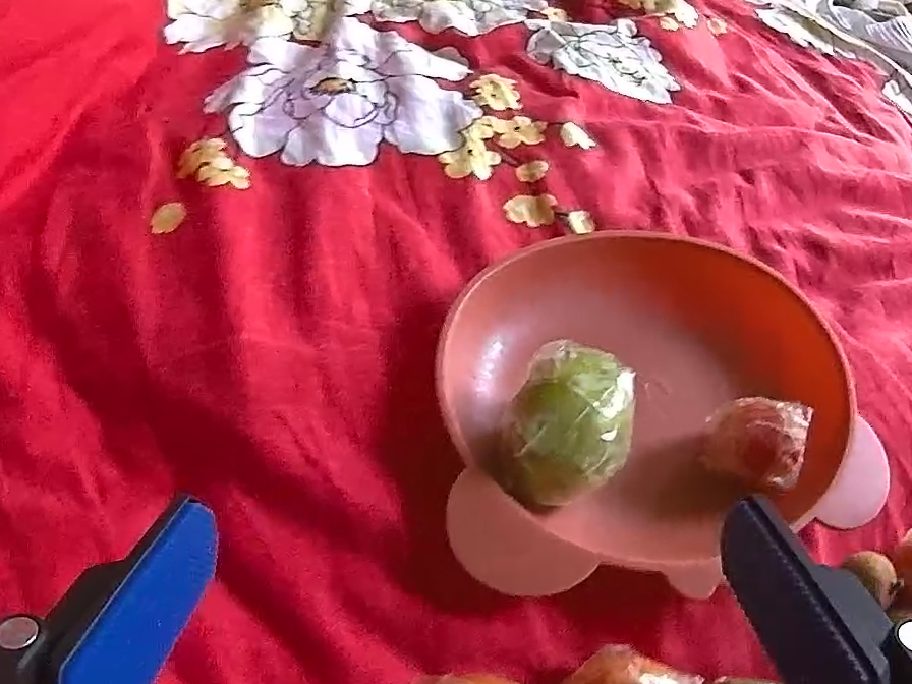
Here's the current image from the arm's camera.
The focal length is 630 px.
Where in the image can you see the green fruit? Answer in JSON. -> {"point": [566, 424]}
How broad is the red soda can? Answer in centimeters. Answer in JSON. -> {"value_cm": null}
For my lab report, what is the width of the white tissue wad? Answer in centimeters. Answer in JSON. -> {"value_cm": null}
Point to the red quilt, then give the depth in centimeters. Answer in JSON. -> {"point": [60, 295], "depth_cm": 21.3}
